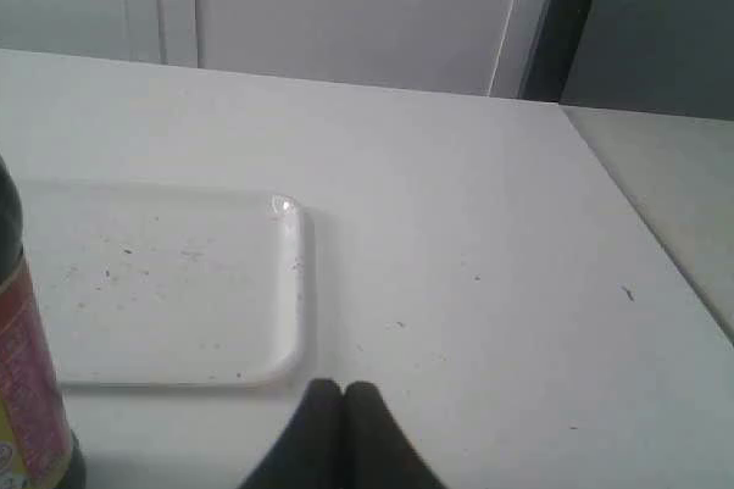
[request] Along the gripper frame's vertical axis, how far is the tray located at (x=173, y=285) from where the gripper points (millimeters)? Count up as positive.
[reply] -71
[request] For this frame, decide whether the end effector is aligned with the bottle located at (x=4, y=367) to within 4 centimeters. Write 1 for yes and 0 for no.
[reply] 0
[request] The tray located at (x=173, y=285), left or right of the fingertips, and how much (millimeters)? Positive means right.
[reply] -103
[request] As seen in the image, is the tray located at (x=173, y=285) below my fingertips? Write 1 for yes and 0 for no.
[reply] 0
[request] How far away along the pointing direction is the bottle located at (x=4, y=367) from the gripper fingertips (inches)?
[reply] 2.2
